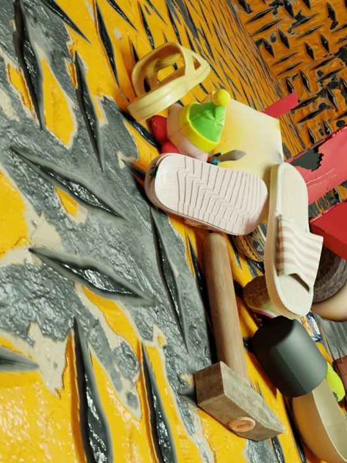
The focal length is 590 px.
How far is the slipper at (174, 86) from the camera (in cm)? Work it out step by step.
Edge pixels: (128, 110), (199, 55)
Real size parallel to the image plane ≈ 13.7 cm
Size in the image = √((199 - 128)² + (110 - 55)²) = 90 px
Depth = focal length × real size / size in the image = 590 × 13.7 / 90 = 89.8 cm
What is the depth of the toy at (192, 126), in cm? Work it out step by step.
Edge pixels: (150, 125), (230, 99)
Real size parallel to the image plane ≈ 12.6 cm
Size in the image = √((230 - 150)² + (125 - 99)²) = 84 px
Depth = focal length × real size / size in the image = 590 × 12.6 / 84 = 88.5 cm
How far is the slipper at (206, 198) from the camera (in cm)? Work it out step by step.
Edge pixels: (145, 177), (264, 210)
Real size parallel to the image plane ≈ 17.5 cm
Size in the image = √((264 - 145)² + (210 - 177)²) = 123 px
Depth = focal length × real size / size in the image = 590 × 17.5 / 123 = 83.9 cm
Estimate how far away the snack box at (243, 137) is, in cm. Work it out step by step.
Edge pixels: (221, 133), (284, 160)
Real size parallel to the image plane ≈ 11.4 cm
Size in the image = √((284 - 221)² + (160 - 133)²) = 69 px
Depth = focal length × real size / size in the image = 590 × 11.4 / 69 = 97.5 cm
